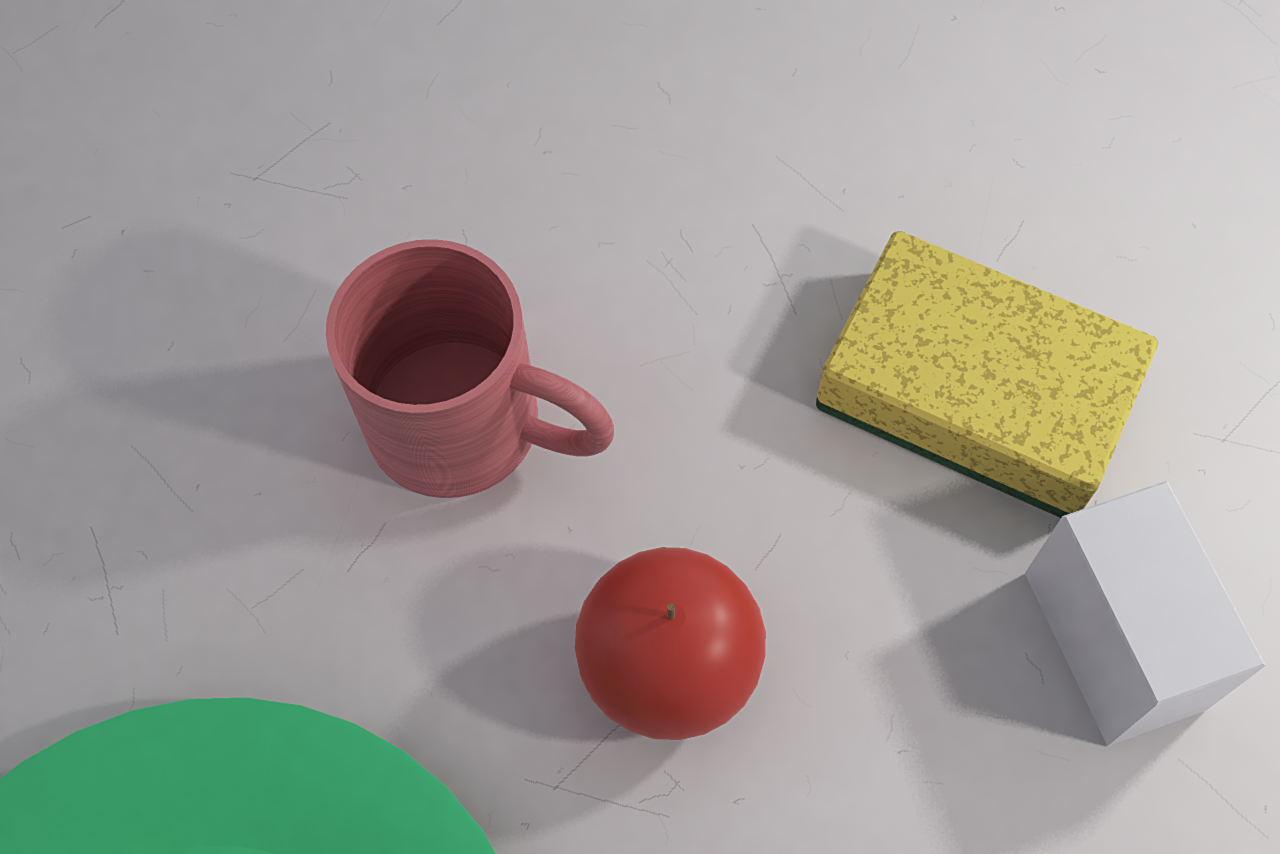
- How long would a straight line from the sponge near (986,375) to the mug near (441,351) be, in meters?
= 0.21
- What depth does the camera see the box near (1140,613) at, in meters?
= 0.51
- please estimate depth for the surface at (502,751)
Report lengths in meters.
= 0.55
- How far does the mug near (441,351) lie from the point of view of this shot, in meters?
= 0.62
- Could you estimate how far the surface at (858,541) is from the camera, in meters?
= 0.59
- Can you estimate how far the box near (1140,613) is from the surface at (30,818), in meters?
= 0.39
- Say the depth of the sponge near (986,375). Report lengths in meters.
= 0.58
